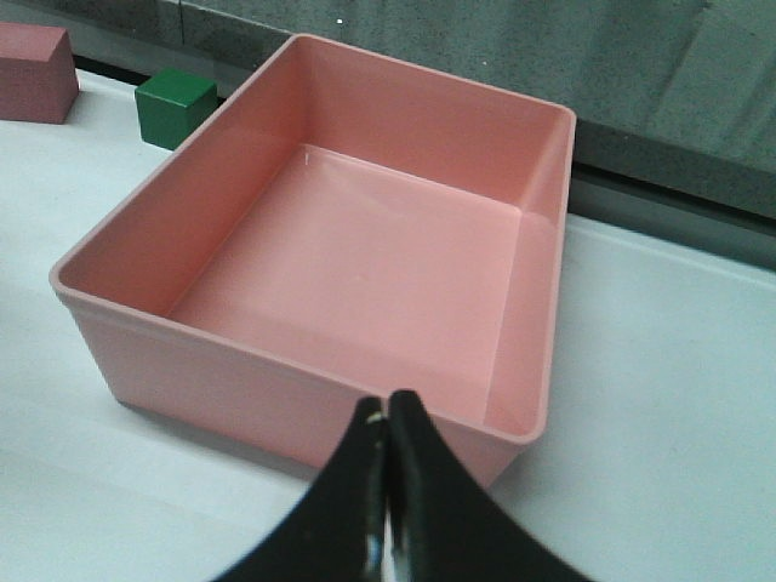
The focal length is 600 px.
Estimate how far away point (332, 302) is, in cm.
42.4
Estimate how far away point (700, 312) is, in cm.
48.8
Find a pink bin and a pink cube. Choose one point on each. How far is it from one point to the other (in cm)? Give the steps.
Pink bin: pixel (348, 239), depth ≈ 47.5 cm
Pink cube: pixel (39, 84), depth ≈ 49.6 cm
Offset across the image ≈ 28.6 cm
Depth offset = 49.6 − 47.5 = 2.1 cm
Total distance = √(offset across the image² + depth offset²) = √(28.6² + 2.1²) = 28.7 cm
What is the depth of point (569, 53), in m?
0.576
